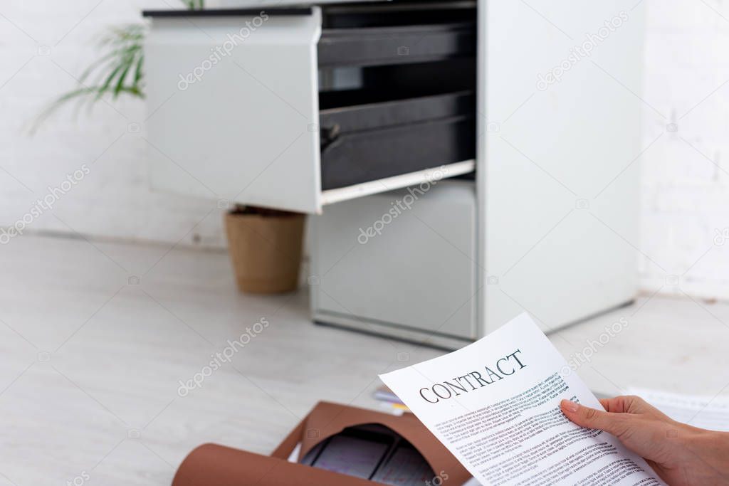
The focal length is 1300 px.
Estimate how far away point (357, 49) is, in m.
2.631
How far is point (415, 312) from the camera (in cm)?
301.0
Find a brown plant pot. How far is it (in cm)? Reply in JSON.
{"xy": [265, 249], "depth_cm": 344.1}
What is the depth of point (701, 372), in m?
2.796
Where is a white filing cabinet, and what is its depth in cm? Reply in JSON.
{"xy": [399, 265], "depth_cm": 301.2}
